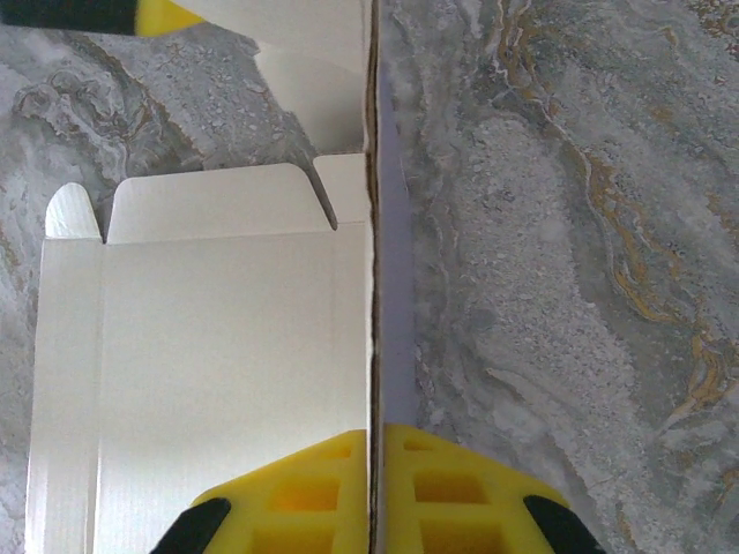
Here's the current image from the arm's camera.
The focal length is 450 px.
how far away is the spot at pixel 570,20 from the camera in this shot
Approx. 22.5 centimeters
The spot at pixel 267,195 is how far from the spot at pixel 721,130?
Approx. 22.4 centimeters
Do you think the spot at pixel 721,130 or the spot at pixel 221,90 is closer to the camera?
The spot at pixel 721,130
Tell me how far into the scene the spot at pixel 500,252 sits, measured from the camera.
Approx. 22.1 centimeters
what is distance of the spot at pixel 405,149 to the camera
Approx. 23.5 centimeters
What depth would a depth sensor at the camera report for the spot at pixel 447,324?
Approx. 22.3 centimeters
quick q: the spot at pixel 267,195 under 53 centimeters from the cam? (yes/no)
Yes
